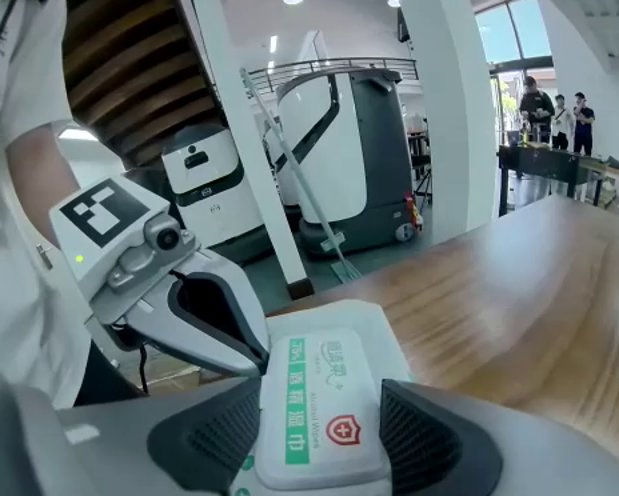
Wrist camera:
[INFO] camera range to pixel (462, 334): 15 cm
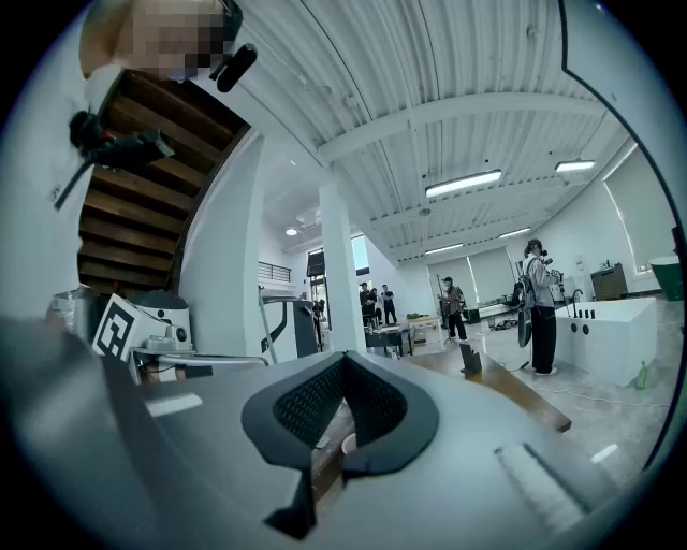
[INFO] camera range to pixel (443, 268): 493 cm
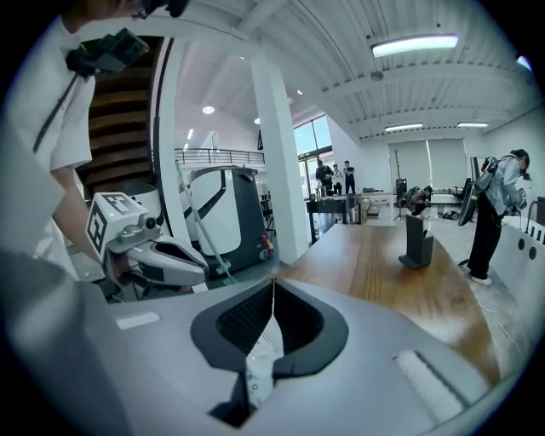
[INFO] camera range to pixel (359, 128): 333 cm
